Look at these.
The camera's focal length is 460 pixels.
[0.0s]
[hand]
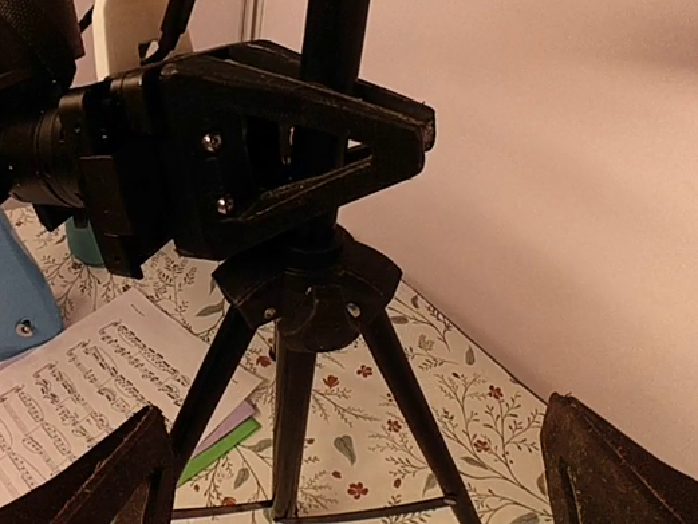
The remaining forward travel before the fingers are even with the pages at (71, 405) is 17.2 cm.
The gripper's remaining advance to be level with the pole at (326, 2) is 7.2 cm.
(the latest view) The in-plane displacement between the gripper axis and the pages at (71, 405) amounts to 27.1 cm to the left and 24.1 cm down.
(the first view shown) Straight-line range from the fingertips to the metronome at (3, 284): 43.6 cm.
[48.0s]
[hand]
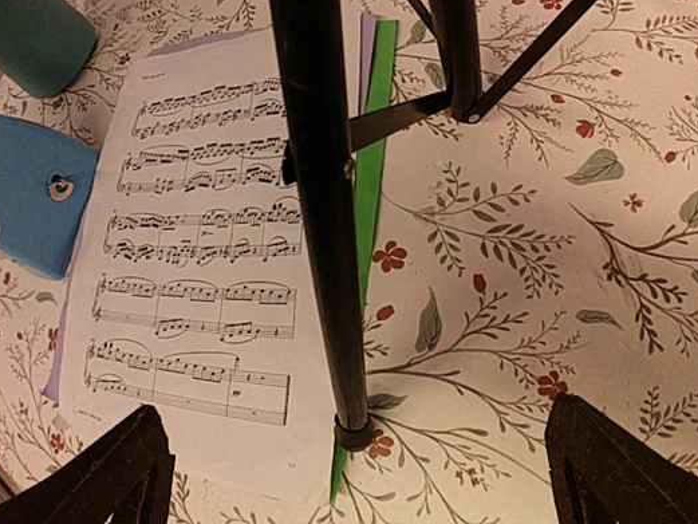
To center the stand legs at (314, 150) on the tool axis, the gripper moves 0.9 cm to the left and 5.7 cm up.
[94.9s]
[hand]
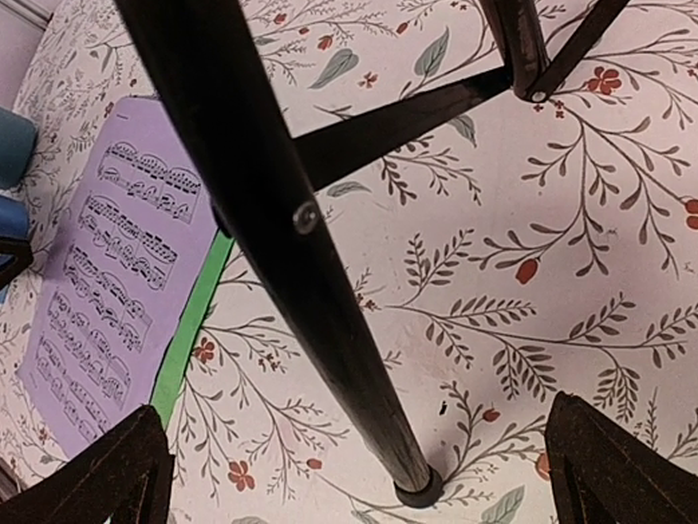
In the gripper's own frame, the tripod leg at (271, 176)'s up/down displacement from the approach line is 6.6 cm up.
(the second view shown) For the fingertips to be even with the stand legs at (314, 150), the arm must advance 2.6 cm.
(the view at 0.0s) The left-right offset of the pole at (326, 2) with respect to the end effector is 0.9 cm to the left.
